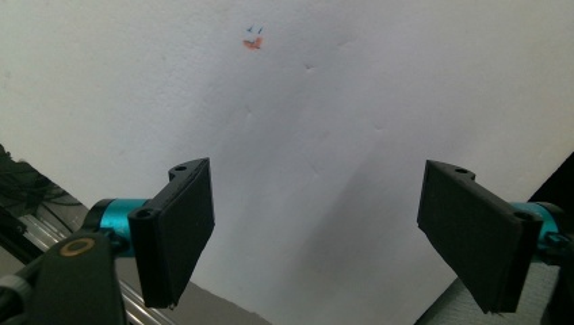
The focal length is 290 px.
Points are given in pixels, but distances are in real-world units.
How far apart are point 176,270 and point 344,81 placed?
4.21 inches

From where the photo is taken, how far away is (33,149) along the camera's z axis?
0.586 feet

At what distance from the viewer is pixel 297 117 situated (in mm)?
145

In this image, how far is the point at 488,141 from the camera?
13.1 centimetres

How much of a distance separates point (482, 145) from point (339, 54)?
7.7 centimetres

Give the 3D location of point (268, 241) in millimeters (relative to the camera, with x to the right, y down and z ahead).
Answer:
(-10, 43, 159)

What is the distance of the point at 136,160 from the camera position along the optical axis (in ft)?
0.545

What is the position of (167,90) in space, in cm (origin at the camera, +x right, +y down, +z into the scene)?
(-6.4, -3.9, 15.6)

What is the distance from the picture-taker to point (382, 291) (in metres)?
0.151

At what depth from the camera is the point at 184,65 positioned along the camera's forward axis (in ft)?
0.499

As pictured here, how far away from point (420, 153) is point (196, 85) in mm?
116

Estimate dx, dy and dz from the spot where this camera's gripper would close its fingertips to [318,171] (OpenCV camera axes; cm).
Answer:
(0.6, -0.3, 3.4)

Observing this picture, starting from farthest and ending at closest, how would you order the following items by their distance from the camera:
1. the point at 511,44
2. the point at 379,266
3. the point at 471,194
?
the point at 379,266 → the point at 511,44 → the point at 471,194

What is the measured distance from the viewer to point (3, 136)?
0.594 feet

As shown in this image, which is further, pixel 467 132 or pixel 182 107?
pixel 182 107

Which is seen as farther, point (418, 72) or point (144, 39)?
point (144, 39)

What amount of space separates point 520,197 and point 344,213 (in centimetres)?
7.9

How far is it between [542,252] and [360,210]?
0.079 meters

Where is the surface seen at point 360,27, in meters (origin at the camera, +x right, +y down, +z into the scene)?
(0.034, -0.062, 0.134)

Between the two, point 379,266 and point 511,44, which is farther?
point 379,266

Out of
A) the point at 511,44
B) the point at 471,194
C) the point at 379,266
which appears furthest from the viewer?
the point at 379,266

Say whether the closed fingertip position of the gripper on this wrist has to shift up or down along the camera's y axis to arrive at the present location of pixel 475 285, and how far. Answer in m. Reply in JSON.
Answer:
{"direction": "down", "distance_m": 0.024}

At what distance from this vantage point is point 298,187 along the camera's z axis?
0.495 ft

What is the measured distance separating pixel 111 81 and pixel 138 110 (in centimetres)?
2.2

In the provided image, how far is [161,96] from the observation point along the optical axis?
0.516 feet

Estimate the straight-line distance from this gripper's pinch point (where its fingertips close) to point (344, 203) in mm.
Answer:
41

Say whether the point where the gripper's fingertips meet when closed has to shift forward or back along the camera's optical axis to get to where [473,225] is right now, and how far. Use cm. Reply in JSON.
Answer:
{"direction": "back", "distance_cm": 3.6}
